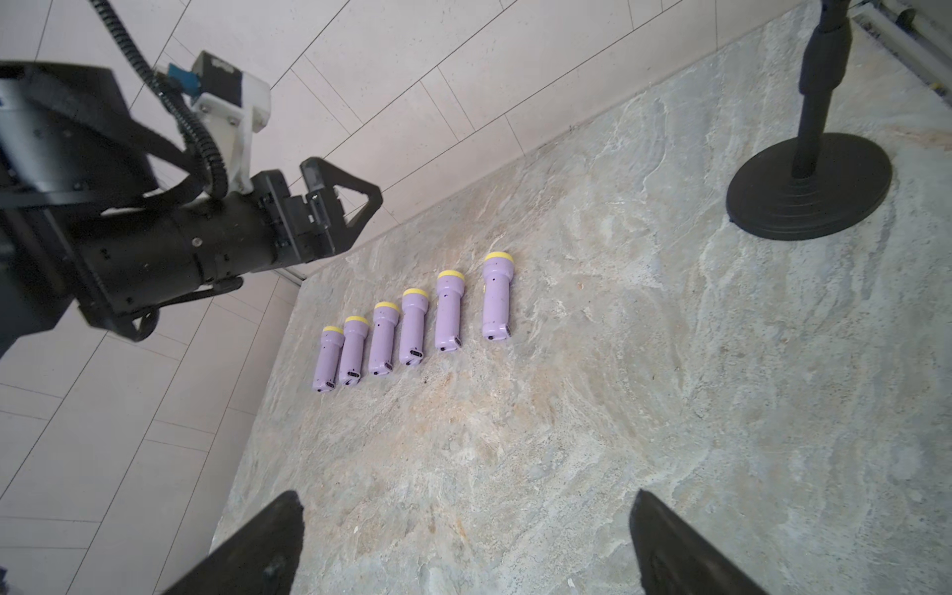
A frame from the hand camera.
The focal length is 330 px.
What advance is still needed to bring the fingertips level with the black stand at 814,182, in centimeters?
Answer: 28.5
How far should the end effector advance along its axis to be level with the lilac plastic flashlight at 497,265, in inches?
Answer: 16.3
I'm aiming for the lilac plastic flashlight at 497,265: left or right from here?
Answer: right
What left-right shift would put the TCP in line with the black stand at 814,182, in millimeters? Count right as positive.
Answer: 341
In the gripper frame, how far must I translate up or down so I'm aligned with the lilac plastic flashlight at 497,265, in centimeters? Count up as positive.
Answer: -7.3
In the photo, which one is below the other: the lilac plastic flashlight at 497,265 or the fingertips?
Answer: the fingertips
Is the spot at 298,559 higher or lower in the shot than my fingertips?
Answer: lower
